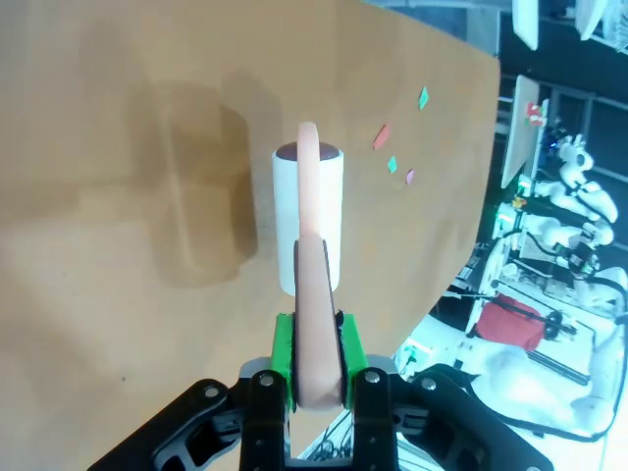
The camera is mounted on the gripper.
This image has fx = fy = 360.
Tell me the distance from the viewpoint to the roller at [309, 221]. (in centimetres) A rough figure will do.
17 centimetres.

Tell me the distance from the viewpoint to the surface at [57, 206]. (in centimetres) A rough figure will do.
15 centimetres.

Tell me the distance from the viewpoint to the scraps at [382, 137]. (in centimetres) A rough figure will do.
39 centimetres.

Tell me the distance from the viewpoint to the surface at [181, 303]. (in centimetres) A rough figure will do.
24 centimetres.

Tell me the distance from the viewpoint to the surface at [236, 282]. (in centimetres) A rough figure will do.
28 centimetres.

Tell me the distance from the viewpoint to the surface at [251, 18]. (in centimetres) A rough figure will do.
21 centimetres.

